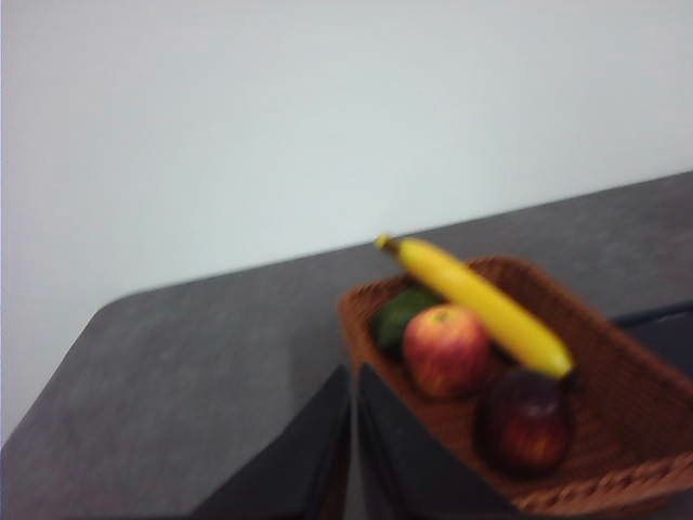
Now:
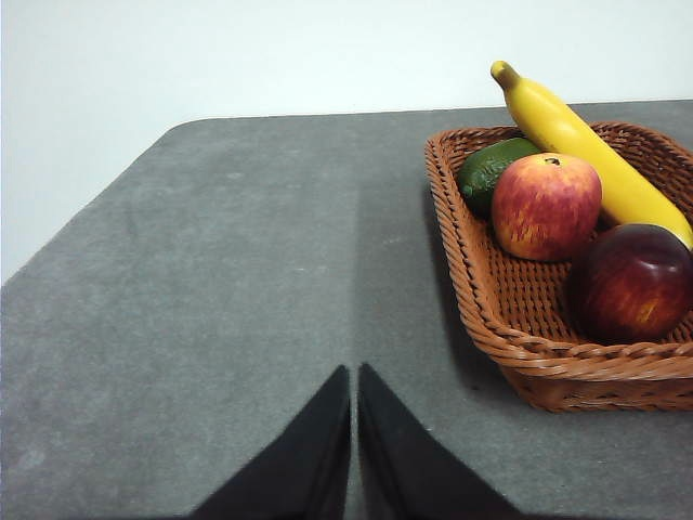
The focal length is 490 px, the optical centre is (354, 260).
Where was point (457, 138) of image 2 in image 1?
[364, 293]
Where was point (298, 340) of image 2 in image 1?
out of view
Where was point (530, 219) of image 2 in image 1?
[434, 371]
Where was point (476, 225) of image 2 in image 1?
[396, 372]
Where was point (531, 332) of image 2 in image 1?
hidden
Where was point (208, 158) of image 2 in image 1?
[139, 338]
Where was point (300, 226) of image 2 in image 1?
[238, 400]
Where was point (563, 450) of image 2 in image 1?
out of view
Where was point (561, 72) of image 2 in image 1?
[443, 202]
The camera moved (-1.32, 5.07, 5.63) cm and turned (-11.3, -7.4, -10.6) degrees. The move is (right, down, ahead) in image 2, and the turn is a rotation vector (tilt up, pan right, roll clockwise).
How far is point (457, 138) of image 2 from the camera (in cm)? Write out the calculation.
Same point in image 1: (364, 293)
Lens distortion: small
Without the rotation = (364, 293) rotated by (11.3, 7.4, 10.6) degrees = (431, 203)
Shift in y = 203 − 138 = 65 px
Pixels from centre = 203 − 260 = -57 px
Depth = (focal length × move down − pixels from centre × move ahead) / shift = (490 × 5.07 − (-57) × 5.63) / 65 = (2484.3 − (-320.91)) / 65 = 2805.21 / 65 = 43.2 cm
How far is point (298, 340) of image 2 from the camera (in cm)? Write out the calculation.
Same point in image 1: out of view, so can't triangulate
Depth by eye ≈ 30.5 cm
